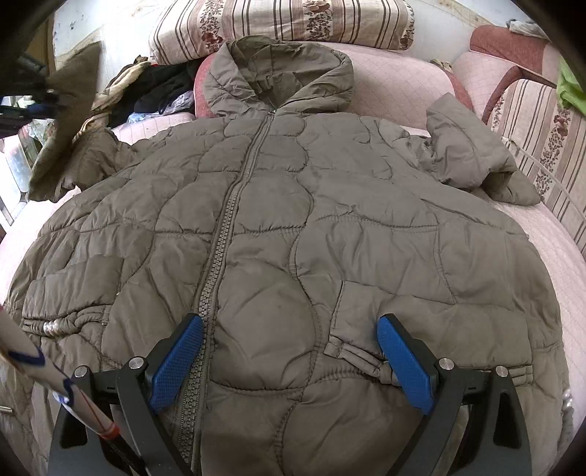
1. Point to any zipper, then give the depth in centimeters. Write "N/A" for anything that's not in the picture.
(219, 256), 12.8 centimeters
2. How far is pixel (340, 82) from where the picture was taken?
33.0 centimeters
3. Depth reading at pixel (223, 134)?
28.1 centimeters
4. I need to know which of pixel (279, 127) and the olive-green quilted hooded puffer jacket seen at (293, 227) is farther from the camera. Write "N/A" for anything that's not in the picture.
Pixel (279, 127)
